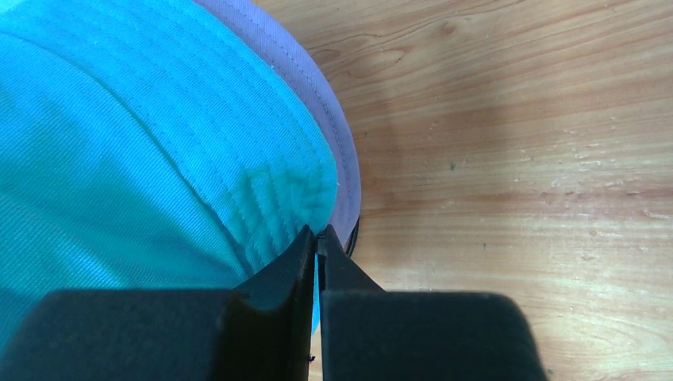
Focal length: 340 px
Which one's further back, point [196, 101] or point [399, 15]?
point [399, 15]
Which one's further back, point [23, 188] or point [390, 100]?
point [390, 100]
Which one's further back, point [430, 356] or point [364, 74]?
point [364, 74]
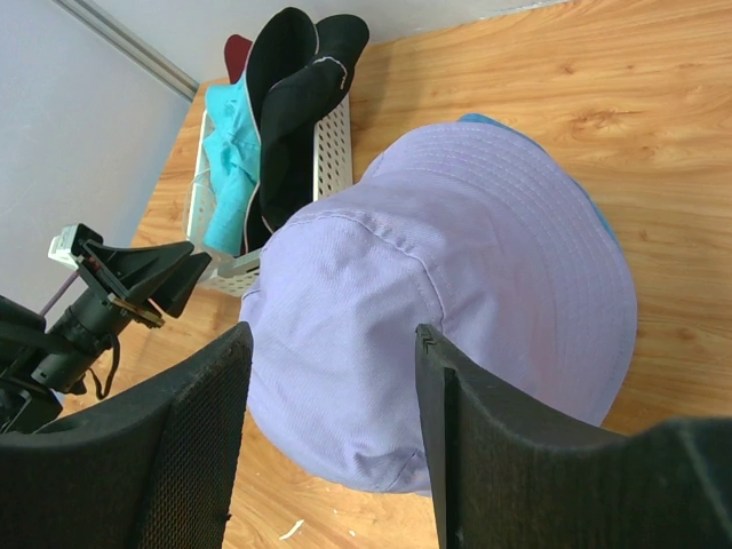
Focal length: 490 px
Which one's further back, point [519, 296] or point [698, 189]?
point [698, 189]
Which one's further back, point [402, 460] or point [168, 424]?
point [402, 460]
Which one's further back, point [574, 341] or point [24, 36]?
point [24, 36]
